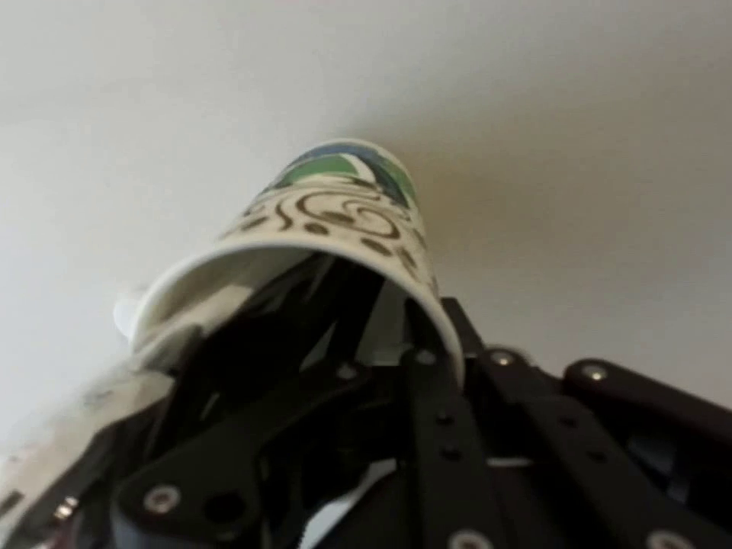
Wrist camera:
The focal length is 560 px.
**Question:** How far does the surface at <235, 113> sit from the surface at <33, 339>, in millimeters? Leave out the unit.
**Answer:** 189

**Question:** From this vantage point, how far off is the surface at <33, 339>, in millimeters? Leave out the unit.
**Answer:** 312

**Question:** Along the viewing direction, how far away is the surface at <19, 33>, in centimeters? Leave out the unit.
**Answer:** 24.5

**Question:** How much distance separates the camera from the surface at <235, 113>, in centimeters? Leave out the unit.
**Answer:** 23.6

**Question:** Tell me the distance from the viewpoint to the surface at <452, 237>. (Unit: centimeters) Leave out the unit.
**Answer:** 23.6

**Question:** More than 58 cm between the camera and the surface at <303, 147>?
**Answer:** No.

